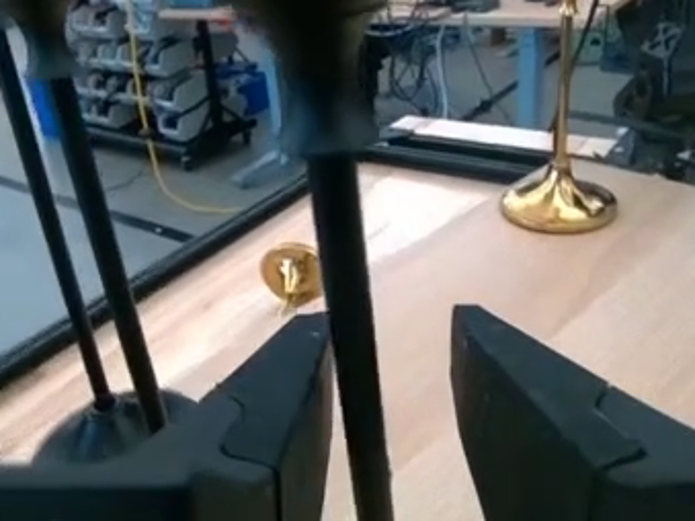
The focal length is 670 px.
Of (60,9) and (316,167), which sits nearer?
(316,167)

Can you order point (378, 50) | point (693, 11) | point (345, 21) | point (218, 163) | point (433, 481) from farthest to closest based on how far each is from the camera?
point (218, 163) → point (378, 50) → point (693, 11) → point (433, 481) → point (345, 21)

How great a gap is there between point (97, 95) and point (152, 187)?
2.397 feet

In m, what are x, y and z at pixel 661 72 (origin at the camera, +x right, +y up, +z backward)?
(0.295, 0.177, -0.619)

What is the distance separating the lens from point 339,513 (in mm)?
230

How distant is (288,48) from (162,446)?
4.1 centimetres

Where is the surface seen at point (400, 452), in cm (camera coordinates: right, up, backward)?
(2.0, -7.1, -25.2)

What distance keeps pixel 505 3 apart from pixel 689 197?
1957mm

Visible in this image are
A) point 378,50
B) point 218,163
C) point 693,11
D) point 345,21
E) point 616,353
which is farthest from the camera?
point 218,163

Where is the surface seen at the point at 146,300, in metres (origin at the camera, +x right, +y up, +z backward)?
(-0.195, -0.038, -0.644)

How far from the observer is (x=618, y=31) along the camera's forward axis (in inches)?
82.90

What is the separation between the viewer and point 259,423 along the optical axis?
68 millimetres

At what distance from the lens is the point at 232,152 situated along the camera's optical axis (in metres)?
3.464

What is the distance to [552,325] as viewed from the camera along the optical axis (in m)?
0.310

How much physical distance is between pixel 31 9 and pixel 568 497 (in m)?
0.119

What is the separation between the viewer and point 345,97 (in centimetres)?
7.0

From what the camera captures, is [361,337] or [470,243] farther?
[470,243]

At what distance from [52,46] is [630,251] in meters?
0.316

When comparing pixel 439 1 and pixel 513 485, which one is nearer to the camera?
pixel 513 485

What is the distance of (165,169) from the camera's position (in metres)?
3.345

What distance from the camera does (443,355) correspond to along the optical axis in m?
0.298

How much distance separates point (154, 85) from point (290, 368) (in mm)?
3324

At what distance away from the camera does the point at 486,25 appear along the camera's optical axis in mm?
2024
